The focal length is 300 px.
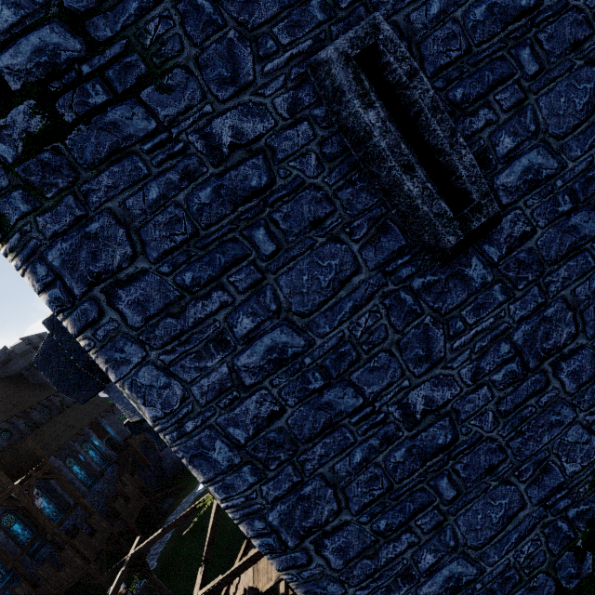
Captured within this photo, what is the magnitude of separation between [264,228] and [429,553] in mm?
4318

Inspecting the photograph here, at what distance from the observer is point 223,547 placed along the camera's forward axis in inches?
934

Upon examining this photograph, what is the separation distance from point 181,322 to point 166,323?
150 mm

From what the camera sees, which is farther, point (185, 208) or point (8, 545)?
point (8, 545)

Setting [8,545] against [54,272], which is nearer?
[54,272]

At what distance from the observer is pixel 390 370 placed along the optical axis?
3.37 meters

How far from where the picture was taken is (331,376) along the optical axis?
331 cm

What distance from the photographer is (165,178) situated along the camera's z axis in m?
2.99

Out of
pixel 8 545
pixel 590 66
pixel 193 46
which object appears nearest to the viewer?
pixel 193 46

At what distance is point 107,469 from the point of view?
3706 cm

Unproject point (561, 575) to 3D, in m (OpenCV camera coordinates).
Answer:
(3.37, 3.56, 3.80)

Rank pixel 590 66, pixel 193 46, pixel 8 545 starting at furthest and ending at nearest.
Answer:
pixel 8 545 > pixel 590 66 > pixel 193 46

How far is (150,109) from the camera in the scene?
293 cm

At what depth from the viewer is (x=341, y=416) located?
3.36 metres

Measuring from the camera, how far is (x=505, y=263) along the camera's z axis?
3410mm

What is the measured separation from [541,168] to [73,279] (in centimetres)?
517

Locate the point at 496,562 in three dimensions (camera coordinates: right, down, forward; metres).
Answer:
(2.48, 3.30, 3.70)

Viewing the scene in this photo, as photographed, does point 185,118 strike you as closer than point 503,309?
Yes

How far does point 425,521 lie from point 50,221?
5261mm

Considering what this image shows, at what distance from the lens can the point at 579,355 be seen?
3.59m

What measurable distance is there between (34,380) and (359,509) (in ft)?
176

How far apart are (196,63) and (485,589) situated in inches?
271

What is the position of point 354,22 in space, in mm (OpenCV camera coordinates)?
(586, -2817, 3051)
